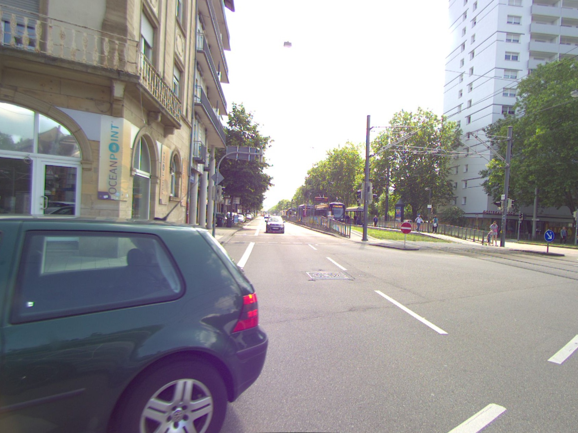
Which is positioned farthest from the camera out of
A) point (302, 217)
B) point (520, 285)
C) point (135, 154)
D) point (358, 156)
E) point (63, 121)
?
point (358, 156)

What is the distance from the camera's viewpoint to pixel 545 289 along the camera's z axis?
7839mm

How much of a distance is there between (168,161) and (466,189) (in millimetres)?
58557

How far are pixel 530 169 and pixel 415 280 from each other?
41264 millimetres

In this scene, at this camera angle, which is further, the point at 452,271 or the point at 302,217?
the point at 302,217

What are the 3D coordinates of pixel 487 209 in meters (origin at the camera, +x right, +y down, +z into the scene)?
(31.74, -1.08, 55.87)

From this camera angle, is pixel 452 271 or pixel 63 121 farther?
pixel 452 271

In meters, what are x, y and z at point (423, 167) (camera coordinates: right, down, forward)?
(23.83, -8.27, 62.02)

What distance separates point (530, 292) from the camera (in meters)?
7.44

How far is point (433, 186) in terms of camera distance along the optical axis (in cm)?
6275

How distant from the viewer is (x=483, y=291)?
293 inches

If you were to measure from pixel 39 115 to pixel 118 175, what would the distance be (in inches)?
90.8

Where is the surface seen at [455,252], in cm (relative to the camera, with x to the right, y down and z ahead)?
(739, 154, 1553)

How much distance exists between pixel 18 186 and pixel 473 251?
1889 cm

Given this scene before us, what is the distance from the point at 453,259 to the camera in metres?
12.9

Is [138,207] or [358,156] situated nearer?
[138,207]

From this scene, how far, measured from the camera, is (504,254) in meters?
15.4

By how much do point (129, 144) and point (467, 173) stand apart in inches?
2443

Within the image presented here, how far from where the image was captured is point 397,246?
703 inches

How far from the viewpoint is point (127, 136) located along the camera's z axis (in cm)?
1061

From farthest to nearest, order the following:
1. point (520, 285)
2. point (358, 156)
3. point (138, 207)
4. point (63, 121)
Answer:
point (358, 156)
point (138, 207)
point (63, 121)
point (520, 285)

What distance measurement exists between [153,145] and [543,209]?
62895mm

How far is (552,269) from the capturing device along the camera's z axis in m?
11.1
